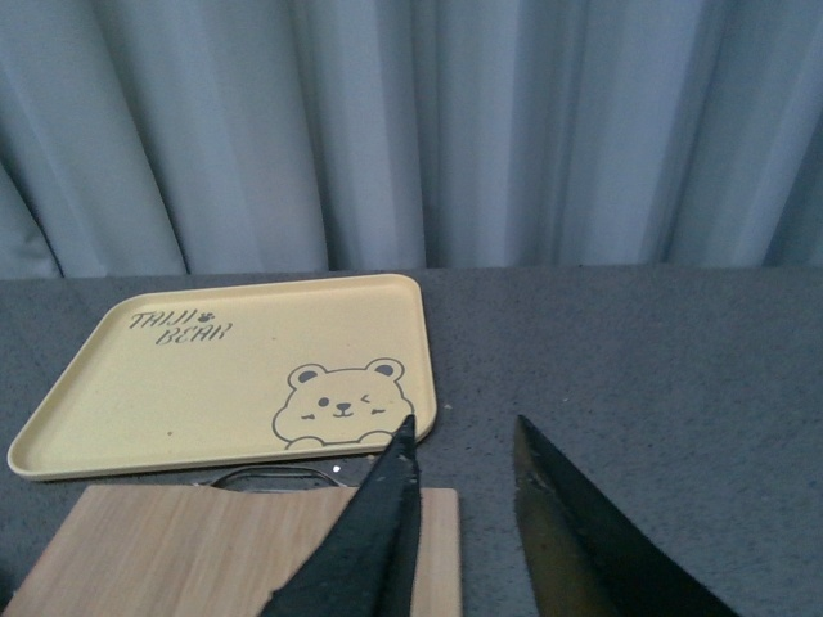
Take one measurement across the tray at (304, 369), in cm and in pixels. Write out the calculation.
True size ~ 32.1 cm
Opposite edges: (51, 391), (429, 359)
Apparent size = sqrt((429 - 51)**2 + (391 - 359)**2) = 379 px
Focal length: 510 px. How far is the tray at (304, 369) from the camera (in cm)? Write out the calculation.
Distance from the camera = focal length * true size / apparent size = 510 * 32.1 / 379 = 43.2 cm
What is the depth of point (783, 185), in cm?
51.0
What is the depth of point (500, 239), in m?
0.570
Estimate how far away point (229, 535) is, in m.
0.299
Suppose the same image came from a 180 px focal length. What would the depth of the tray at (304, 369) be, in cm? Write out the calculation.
Distance from the camera = focal length * true size / apparent size = 180 * 32.1 / 379 = 15.2 cm
